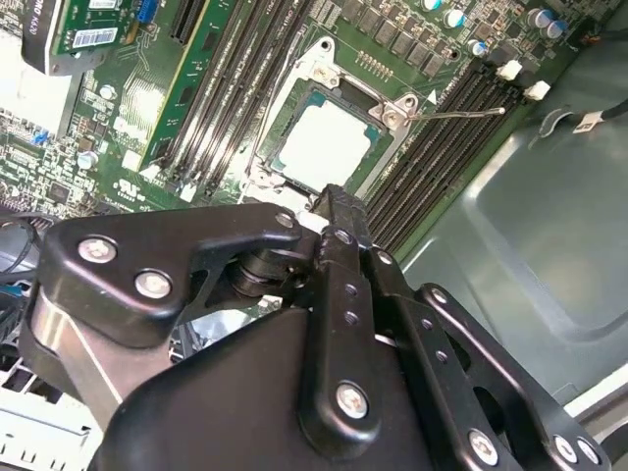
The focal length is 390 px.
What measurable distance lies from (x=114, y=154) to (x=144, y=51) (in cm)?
6.5

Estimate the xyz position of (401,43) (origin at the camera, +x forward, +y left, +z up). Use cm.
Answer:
(19.9, -4.6, 9.8)

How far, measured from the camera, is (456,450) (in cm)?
6.2

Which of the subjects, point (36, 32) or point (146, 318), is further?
point (36, 32)

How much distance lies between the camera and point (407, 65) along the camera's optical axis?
0.688ft

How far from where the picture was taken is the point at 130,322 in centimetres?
6.4

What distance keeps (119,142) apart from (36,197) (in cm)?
7.3

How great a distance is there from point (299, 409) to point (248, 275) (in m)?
0.050

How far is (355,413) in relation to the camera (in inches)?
2.37

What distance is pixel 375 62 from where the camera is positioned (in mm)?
208

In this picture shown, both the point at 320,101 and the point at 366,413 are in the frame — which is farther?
the point at 320,101

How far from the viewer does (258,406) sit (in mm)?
61

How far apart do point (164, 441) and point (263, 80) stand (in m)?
0.197

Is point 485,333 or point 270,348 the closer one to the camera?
point 270,348

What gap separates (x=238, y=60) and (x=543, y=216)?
173 mm

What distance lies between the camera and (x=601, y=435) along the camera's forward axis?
129 millimetres

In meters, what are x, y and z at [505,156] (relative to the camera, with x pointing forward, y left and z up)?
(0.232, -0.116, 0.046)

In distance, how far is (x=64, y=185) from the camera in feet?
0.806

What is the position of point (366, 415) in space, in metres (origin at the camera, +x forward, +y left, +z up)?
(0.061, -0.009, -0.028)

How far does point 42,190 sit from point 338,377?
26.0 centimetres

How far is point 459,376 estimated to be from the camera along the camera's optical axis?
8.1 cm

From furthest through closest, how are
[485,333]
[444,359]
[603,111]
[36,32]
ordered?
[603,111]
[36,32]
[485,333]
[444,359]

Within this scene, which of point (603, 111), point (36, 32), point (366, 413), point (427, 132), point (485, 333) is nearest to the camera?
point (366, 413)
